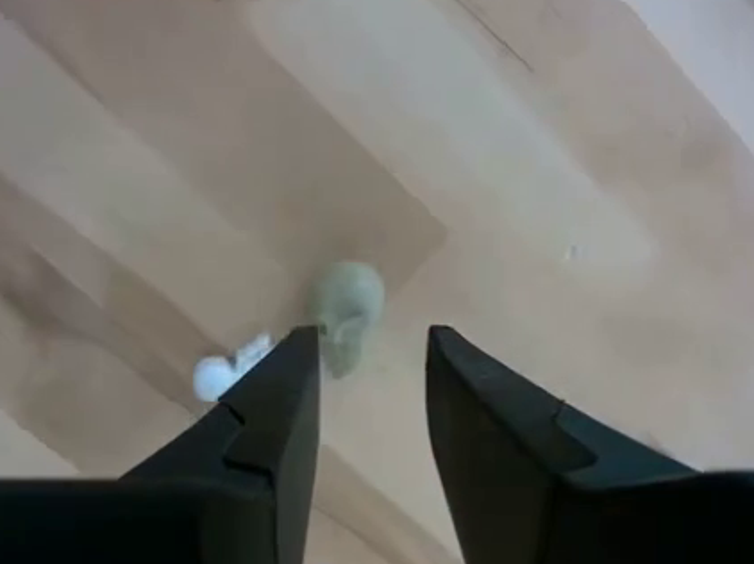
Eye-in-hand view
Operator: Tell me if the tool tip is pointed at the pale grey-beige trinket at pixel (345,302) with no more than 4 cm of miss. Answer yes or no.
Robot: Yes.
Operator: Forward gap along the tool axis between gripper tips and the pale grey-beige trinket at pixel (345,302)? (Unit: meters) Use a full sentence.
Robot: In the gripper's forward direction, the gap from the tips to the pale grey-beige trinket at pixel (345,302) measures 0.069 m.
